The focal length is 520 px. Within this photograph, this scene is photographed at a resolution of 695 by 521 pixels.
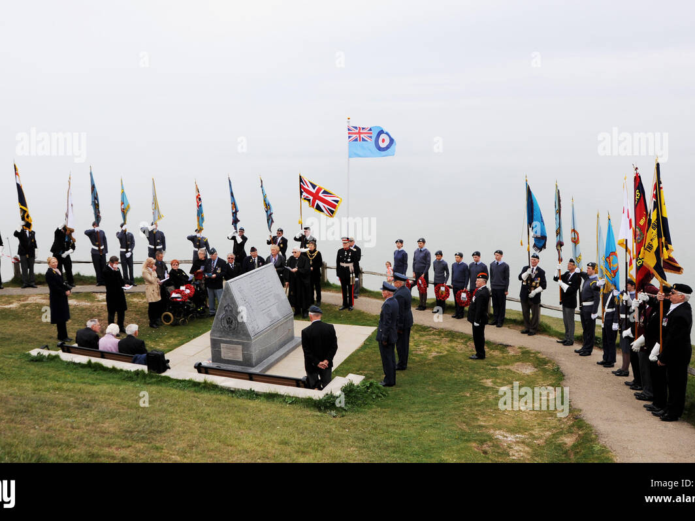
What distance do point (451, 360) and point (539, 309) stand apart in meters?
3.38

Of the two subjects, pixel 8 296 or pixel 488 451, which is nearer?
pixel 488 451

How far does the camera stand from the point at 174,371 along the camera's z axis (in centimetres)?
948

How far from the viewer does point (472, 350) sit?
1237cm

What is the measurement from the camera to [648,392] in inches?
350

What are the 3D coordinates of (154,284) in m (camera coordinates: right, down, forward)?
(-4.98, 0.63, 13.42)

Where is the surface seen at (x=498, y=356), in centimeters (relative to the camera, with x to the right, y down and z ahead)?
(341, 217, 1190)

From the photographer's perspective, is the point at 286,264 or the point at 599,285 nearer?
the point at 599,285

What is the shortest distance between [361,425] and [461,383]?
3134 millimetres

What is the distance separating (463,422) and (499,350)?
14.7 feet

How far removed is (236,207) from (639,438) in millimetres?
14639

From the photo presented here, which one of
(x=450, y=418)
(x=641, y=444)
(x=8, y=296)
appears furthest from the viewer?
(x=8, y=296)

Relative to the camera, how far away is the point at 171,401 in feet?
25.2

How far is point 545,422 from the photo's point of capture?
8235 mm

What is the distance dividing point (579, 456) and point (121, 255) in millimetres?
14930

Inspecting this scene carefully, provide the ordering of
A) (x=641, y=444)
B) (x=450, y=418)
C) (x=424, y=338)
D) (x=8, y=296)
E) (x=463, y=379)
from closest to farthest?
(x=641, y=444) < (x=450, y=418) < (x=463, y=379) < (x=424, y=338) < (x=8, y=296)

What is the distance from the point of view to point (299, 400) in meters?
8.49

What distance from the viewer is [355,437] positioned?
722 cm

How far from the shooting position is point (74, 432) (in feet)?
18.9

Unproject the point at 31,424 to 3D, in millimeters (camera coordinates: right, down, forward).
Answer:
(-3553, 1841, 5842)

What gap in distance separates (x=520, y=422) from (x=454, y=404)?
1.20 metres

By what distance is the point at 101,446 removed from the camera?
5.51m
